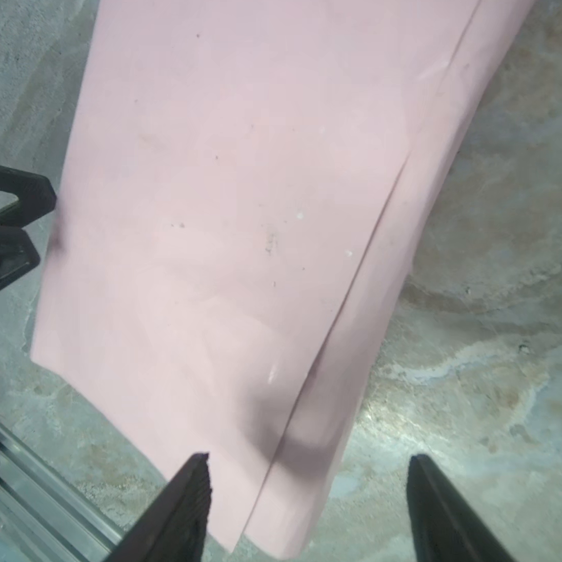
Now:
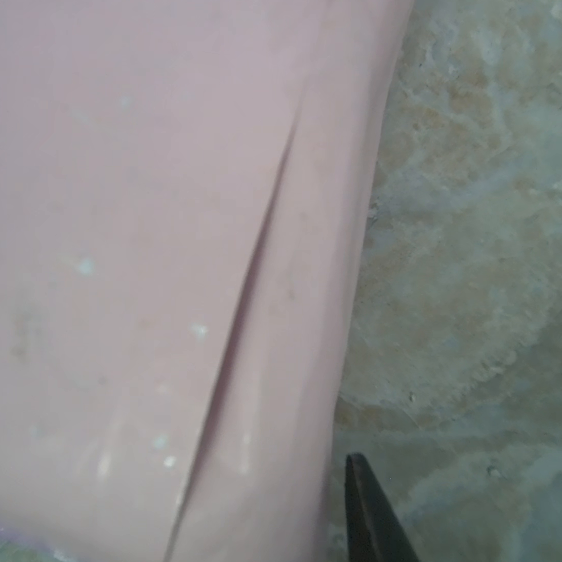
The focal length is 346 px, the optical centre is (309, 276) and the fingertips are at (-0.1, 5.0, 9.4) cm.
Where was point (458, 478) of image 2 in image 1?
[494, 349]
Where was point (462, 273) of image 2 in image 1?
[527, 198]
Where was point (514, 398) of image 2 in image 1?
[552, 299]
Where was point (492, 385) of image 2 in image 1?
[535, 288]
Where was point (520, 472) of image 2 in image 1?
[545, 351]
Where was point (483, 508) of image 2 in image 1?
[510, 371]
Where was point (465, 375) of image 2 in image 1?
[514, 278]
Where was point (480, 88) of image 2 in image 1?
out of view
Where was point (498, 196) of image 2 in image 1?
out of view
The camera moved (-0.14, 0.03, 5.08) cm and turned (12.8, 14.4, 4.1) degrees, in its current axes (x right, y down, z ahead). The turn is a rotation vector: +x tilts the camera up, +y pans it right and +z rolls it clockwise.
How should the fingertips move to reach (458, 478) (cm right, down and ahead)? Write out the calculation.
Match in image 1: (494, 349)
Lens distortion: small
Corrected for the turn = (494, 349) rotated by (-12.8, -14.4, -4.1) degrees = (409, 413)
Disparity in y = 413 − 478 = -65 px
Pixels from centre = 413 − 276 = 137 px
Depth = (focal length × move down − pixels from centre × move ahead) ÷ disparity = (346 × 0.03 − 137 × 5.08) ÷ (-65) = (10.38 − 695.96) ÷ (-65) = -685.58 ÷ (-65) = 10.5 cm
Right of the camera ≈ 4.6 cm
Down from the camera ≈ 5.7 cm
Offset = (right, down, depth) − fingertips = (4.6, 5.7, 10.5) − (-0.1, 5.0, 9.4) = (4.7, 0.7, 1.1) cm
Between the fingers? maybe
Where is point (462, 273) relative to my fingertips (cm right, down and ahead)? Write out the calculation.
Match in image 1: (527, 198)
Lens distortion: small
Corrected for the turn = (527, 198) rotated by (-12.8, -14.4, -4.1) degrees = (414, 271)
Disparity in x = 414 − 462 = -48 px
Pixels from centre = 414 − 309 = 105 px
Depth = (focal length × move right − pixels from centre × move ahead) ÷ disparity = (346 × (-0.14) − 105 × 5.08) ÷ (-48) = (-48.44 − 533.4) ÷ (-48) = -581.84 ÷ (-48) = 12.1 cm
Right of the camera = (x − centre x) × depth ÷ focal length = (462 − 309) × 12.1 ÷ 346 = 5.4 cm
Down from the camera = (y − centre y) × depth ÷ focal length = (273 − 276) × 12.1 ÷ 346 = -0.1 cm
Offset = (right, down, depth) − fingertips = (5.4, -0.1, 12.1) − (-0.1, 5.0, 9.4) = (5.5, -5.1, 2.7) cm
Between the fingers? no
